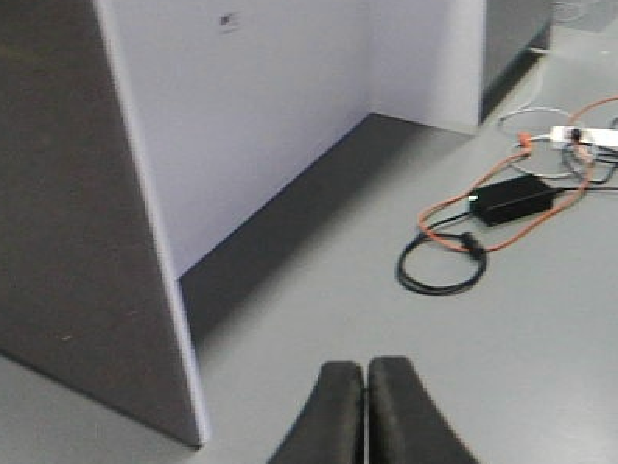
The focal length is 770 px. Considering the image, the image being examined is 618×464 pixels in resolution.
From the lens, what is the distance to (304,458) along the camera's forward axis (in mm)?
88

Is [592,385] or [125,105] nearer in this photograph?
[125,105]

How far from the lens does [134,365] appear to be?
47.39 inches

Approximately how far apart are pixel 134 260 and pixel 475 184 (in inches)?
39.08

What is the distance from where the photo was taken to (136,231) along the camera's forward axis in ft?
3.31

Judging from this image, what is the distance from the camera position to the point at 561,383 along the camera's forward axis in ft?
4.21

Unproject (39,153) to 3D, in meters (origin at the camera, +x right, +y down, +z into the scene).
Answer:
(-0.348, -0.102, 1.027)

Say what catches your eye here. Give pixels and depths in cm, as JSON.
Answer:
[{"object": "white partition", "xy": [290, 50], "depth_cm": 170.8}, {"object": "white power strip", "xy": [592, 139], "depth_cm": 189.6}]

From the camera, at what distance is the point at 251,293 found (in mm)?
1531

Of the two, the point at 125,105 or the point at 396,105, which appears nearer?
the point at 125,105

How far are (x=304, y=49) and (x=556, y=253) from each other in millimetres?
725

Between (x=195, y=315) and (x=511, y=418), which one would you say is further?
(x=195, y=315)

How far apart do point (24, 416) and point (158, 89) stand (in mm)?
597

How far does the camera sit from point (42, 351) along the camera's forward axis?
1353 millimetres

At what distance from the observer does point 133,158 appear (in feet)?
3.07

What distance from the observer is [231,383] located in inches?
52.73

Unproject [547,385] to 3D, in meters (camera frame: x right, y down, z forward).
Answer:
(0.402, 0.260, 1.282)

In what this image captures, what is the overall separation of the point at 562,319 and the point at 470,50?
2.562ft
